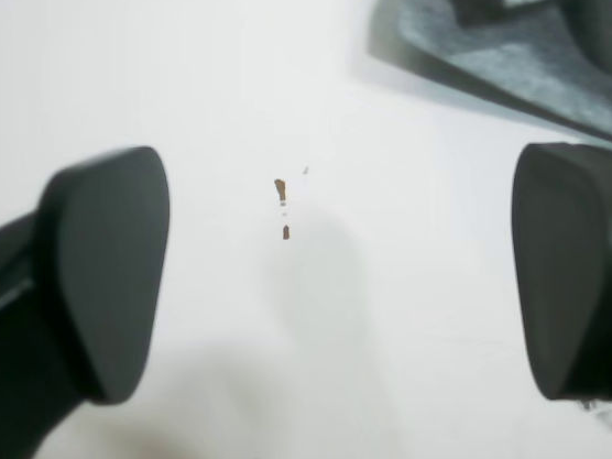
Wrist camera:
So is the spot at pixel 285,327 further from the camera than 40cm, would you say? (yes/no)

no

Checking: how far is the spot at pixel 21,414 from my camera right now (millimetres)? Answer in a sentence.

Seen from the camera, the spot at pixel 21,414 lies at a depth of 80mm.

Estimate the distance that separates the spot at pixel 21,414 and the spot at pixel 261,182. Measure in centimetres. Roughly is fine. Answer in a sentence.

A string stretched from the spot at pixel 21,414 to the spot at pixel 261,182 would measure 16cm.

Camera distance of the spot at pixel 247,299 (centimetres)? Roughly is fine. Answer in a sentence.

In camera coordinates, the spot at pixel 247,299 has a depth of 22cm.

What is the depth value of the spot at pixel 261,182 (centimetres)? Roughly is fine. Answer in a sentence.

From the lens, the spot at pixel 261,182 is about 24cm away.

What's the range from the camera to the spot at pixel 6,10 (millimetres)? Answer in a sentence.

From the lens, the spot at pixel 6,10 is about 311mm away.

